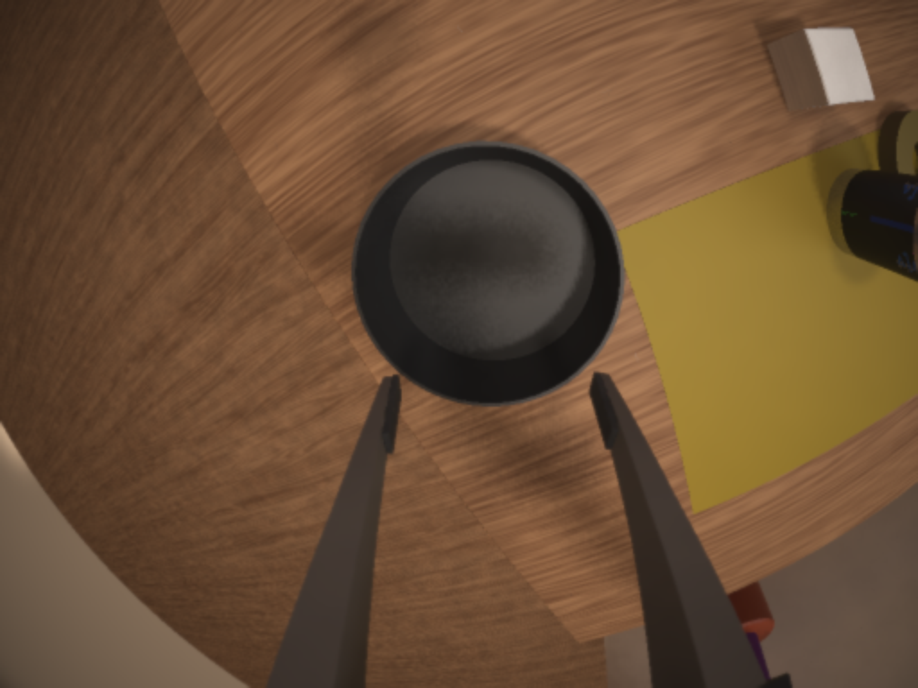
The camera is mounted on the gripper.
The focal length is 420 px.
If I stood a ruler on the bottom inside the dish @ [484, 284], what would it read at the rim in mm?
43
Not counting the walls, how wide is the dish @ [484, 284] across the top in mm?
123
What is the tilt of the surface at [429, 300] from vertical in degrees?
90
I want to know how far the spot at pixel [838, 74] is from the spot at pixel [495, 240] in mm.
218
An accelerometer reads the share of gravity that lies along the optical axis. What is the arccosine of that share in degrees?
24
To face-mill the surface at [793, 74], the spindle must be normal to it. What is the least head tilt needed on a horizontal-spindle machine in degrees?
0
